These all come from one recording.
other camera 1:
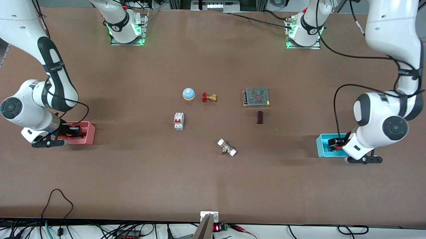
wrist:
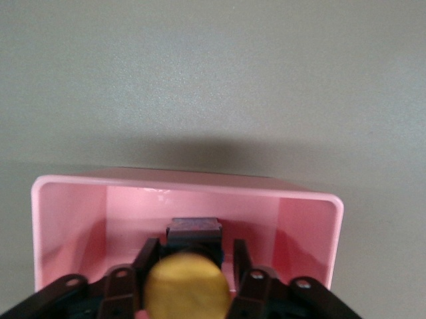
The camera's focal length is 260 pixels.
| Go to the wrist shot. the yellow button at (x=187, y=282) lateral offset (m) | 0.002 to the left |
